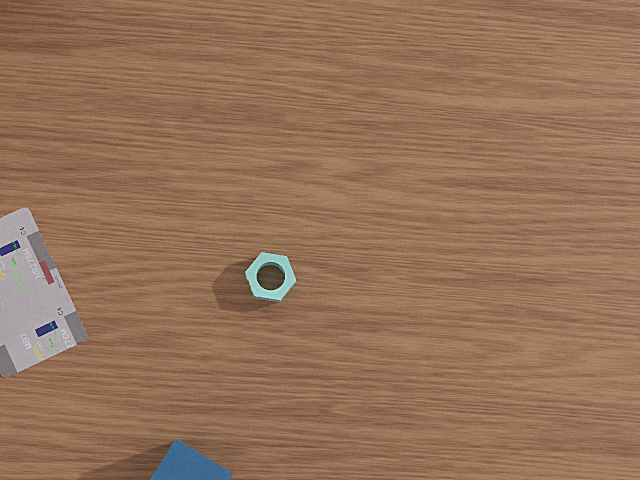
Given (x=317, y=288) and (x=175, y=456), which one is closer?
(x=175, y=456)

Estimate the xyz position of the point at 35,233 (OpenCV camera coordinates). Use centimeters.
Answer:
(-16.5, -0.4, 88.2)

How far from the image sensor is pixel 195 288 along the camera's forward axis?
884mm

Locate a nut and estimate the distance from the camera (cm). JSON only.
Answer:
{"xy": [277, 262], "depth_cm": 87.4}

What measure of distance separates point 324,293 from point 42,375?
0.555 feet

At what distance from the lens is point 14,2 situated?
902 mm

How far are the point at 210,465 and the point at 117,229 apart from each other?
0.497ft

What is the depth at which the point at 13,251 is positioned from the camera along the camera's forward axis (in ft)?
2.888

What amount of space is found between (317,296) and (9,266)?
0.588ft

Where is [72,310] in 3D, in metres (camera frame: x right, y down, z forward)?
(-0.143, 0.041, 0.877)

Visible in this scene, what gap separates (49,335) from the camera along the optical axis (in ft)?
2.869

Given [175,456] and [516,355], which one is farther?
[516,355]

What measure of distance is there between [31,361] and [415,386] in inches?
8.73

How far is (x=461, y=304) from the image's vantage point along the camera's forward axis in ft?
2.921

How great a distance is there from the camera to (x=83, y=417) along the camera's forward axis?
34.24 inches

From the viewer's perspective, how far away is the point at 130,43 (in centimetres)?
90.2

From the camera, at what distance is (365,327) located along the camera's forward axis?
0.886m
